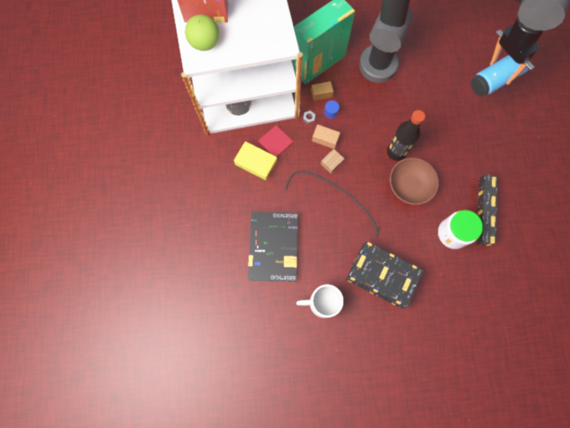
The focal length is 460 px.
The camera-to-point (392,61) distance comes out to 4.5 feet.
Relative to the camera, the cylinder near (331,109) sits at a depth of 4.3 feet.
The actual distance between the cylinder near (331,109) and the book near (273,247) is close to 1.4 feet.
